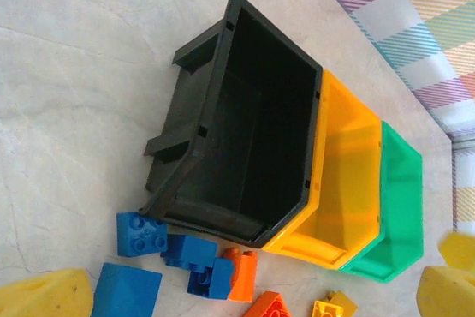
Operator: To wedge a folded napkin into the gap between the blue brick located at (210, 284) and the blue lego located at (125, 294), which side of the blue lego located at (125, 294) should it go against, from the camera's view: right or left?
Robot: Right.
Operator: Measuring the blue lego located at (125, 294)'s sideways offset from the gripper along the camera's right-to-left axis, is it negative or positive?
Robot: Positive.
